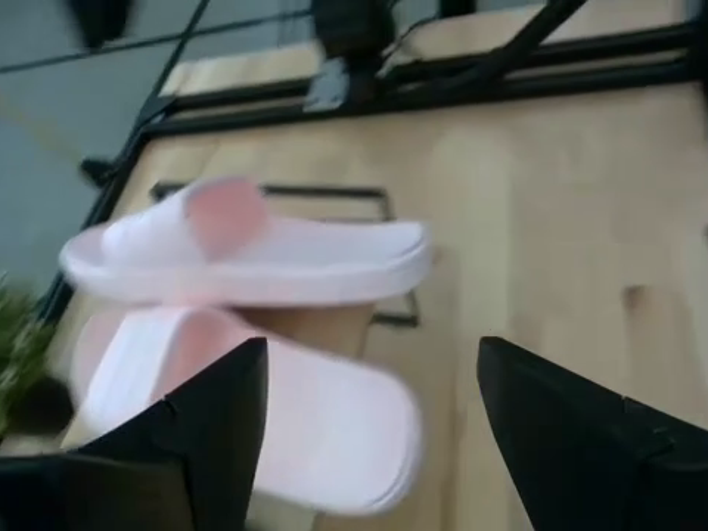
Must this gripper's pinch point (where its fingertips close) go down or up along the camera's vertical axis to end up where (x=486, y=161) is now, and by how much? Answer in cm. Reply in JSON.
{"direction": "up", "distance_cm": 13.7}

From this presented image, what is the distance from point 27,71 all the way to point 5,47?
50.2 centimetres

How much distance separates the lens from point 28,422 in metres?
0.451

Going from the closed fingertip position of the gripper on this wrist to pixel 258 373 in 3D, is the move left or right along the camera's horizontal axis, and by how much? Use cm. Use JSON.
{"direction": "left", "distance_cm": 2.3}

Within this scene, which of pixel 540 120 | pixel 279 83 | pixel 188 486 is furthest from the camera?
pixel 279 83

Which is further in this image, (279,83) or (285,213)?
(279,83)

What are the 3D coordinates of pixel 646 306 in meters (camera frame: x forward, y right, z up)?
(0.417, 0.249, -0.035)

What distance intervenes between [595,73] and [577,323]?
0.311 m

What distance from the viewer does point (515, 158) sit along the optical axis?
0.538m

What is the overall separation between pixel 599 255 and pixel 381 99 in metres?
0.327

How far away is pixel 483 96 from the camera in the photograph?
58.9 centimetres

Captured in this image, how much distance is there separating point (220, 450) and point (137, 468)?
0.025 m

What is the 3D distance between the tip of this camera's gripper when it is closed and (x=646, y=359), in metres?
0.372

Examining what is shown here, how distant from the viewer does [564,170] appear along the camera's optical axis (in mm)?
513

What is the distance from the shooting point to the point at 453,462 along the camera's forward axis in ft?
1.278

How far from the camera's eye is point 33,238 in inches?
79.49

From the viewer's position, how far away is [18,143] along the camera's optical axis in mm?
2473

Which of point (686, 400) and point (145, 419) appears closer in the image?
point (145, 419)

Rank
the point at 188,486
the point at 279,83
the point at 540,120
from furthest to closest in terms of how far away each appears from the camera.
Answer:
1. the point at 279,83
2. the point at 540,120
3. the point at 188,486

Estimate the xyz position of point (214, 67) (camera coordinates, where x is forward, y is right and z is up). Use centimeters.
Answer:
(79.0, -23.5, 33.3)

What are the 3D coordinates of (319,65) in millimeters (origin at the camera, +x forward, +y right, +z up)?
(706, -52, 296)

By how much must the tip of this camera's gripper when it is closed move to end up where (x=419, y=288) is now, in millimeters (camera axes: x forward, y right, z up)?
(372, 60, -3)

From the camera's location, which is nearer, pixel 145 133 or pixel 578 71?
pixel 578 71

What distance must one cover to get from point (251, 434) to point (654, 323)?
0.419 meters

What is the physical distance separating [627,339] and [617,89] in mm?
307

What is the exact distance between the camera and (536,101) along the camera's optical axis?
57.5 centimetres

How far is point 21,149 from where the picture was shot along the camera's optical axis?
2.437 meters
